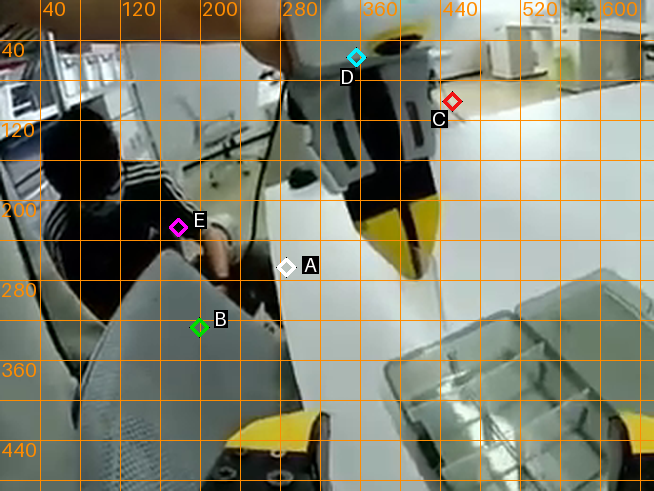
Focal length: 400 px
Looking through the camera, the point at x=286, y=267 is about 567 mm away.
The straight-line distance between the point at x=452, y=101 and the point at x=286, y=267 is 3875 mm.
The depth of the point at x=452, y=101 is 3857 mm.
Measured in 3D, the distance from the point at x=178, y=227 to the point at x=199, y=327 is 824 mm.
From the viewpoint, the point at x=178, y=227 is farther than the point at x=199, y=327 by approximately 751 mm.
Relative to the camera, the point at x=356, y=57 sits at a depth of 172 mm.
